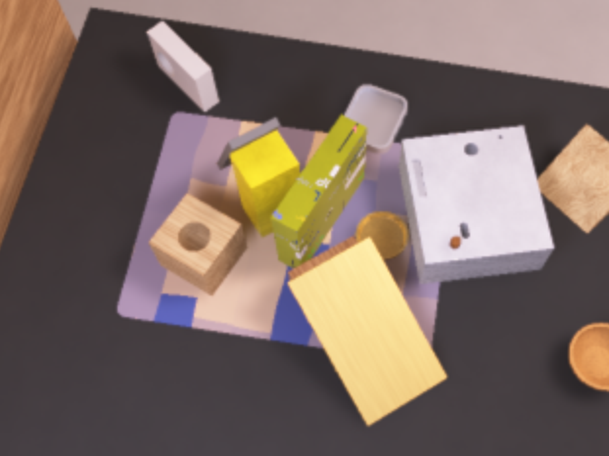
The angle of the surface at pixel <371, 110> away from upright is 90°.
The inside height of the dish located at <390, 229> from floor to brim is 0.9 centimeters.
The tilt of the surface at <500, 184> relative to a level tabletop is 0°.
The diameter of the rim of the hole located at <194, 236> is 4.4 centimeters.
